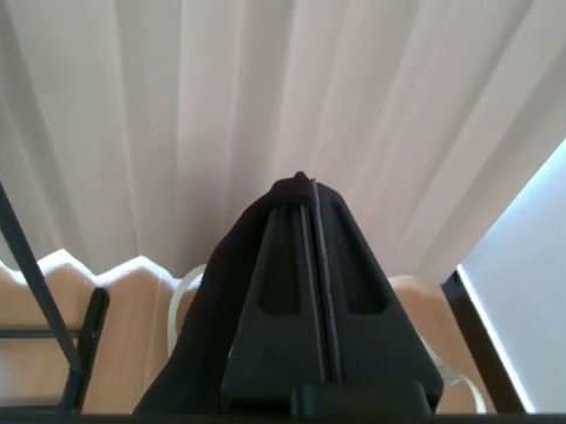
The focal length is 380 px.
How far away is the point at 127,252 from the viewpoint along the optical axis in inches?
38.53

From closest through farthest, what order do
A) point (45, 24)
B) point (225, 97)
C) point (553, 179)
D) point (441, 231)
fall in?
point (45, 24), point (225, 97), point (553, 179), point (441, 231)

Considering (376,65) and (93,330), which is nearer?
(376,65)

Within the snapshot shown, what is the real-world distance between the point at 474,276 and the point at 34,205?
113.2cm

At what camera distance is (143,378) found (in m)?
0.85

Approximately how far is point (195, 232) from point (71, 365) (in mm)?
376

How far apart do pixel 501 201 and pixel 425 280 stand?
0.34 meters

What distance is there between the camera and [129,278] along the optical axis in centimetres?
100.9

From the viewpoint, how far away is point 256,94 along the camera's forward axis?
0.67m

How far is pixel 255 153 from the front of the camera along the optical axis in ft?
2.49

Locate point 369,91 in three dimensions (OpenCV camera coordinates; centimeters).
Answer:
(15.4, -21.4, 67.9)

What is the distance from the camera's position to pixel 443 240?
40.26 inches

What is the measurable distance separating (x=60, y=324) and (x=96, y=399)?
23.1 cm

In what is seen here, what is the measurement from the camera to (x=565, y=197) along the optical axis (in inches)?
31.50

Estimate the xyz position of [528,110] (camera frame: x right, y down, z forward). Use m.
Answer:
(0.483, -0.201, 0.750)

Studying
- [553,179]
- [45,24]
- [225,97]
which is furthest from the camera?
[553,179]

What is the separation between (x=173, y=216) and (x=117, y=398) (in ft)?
1.34

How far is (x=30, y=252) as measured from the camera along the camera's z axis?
21.35 inches

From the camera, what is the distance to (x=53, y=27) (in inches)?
21.93

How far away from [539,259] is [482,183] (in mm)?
209

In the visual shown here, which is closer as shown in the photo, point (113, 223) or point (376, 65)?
point (376, 65)

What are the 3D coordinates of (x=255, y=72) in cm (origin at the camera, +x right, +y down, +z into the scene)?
(-4.7, -23.6, 64.5)

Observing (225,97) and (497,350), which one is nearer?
(225,97)
